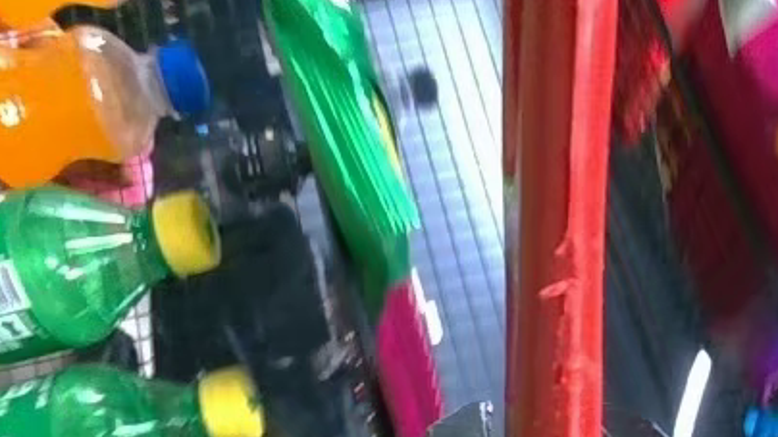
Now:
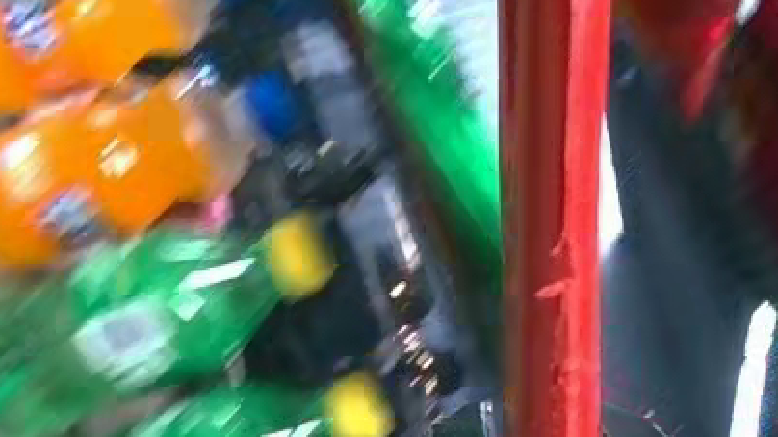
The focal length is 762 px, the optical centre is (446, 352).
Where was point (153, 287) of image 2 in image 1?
[22, 245]
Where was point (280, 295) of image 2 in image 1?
[166, 269]
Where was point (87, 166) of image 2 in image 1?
out of view
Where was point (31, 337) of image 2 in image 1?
out of view
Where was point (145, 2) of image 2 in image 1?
out of view
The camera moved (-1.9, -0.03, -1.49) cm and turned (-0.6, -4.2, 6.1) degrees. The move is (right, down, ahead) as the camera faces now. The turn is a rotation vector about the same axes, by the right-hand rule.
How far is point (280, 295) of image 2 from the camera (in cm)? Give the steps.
In image 1: (166, 269)
Lens distortion: small
With the camera's turn undone = (166, 269) rotated by (0.6, 4.2, -6.1) degrees = (220, 290)
Parallax in x = 220 - 280 = -60 px
Pixels from centre = 220 - 446 = -226 px
Depth = (focal length * move right - pixels from centre * move ahead) / parallax = (762 * (-1.9) - (-226) * (-1.49)) / (-60) = (-1447.8 - 336.74) / (-60) = -1784.54 / (-60) = 29.7 cm
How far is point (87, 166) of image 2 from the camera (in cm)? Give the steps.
In image 1: out of view, so can't triangulate
Estimated depth: about 32.0 cm
